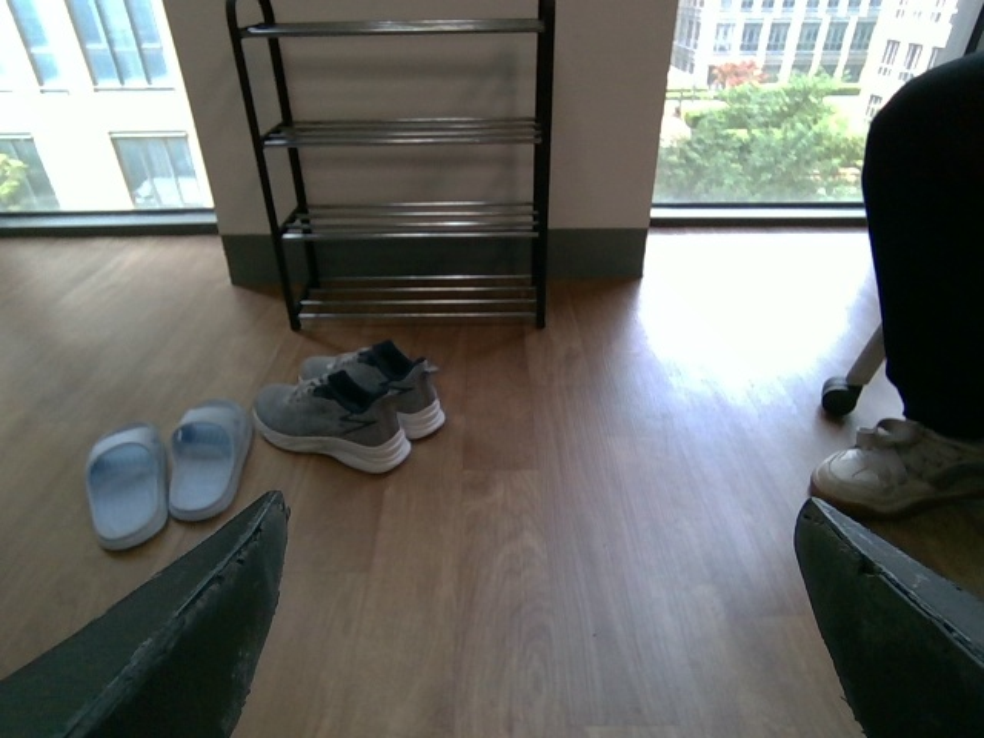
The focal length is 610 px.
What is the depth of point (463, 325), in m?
1.240
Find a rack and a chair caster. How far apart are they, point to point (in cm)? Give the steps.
Rack: pixel (315, 299), depth ≈ 131.0 cm
Chair caster: pixel (838, 400), depth ≈ 98.0 cm
Offset in the image plane ≈ 95.7 cm
Depth offset = 131.0 - 98.0 = 33.0 cm
Distance = √(offset in the image plane² + depth offset²) = √(95.7² + 33.0²) = 101.2 cm
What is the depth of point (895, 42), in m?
1.481
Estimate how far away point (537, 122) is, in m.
1.141
